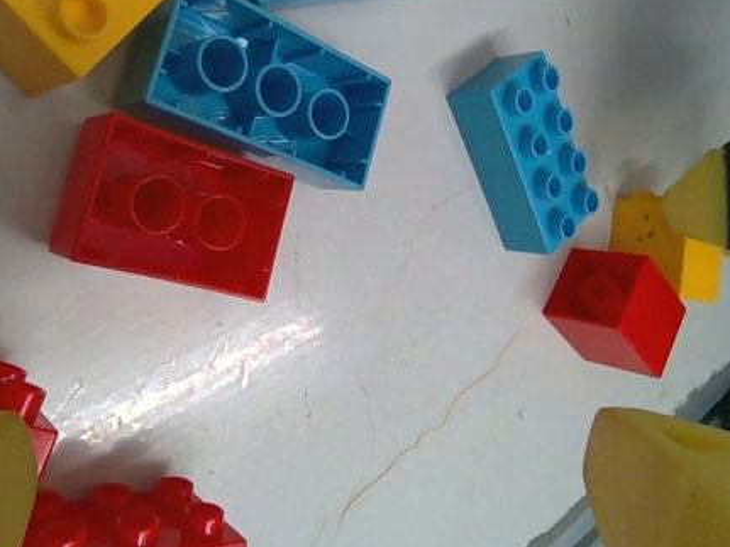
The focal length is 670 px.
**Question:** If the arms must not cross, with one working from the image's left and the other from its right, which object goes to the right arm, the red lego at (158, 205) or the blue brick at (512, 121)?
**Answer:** the blue brick

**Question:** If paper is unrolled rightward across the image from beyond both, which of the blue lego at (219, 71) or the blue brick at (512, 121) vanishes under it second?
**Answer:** the blue brick

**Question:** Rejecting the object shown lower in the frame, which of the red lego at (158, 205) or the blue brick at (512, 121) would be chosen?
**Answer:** the blue brick

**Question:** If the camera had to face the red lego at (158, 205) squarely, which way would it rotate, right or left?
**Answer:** left

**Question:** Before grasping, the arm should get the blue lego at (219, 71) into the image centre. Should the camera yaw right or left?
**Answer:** left

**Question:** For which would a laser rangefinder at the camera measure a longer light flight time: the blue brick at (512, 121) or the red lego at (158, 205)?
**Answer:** the blue brick

